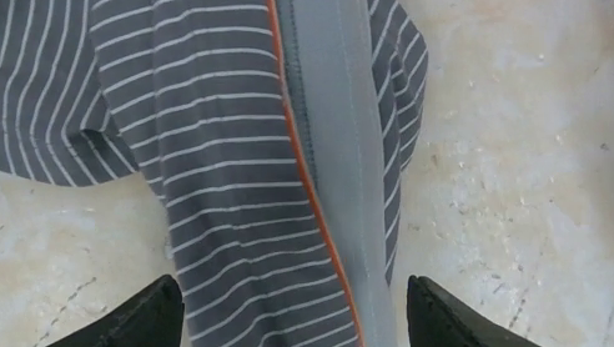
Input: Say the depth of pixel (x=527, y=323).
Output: The camera is 20.2 cm from pixel (x=527, y=323).
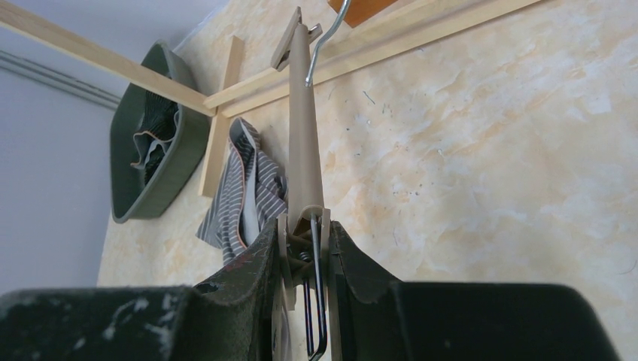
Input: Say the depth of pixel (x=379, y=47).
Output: The camera is 32.4 cm from pixel (x=379, y=47).
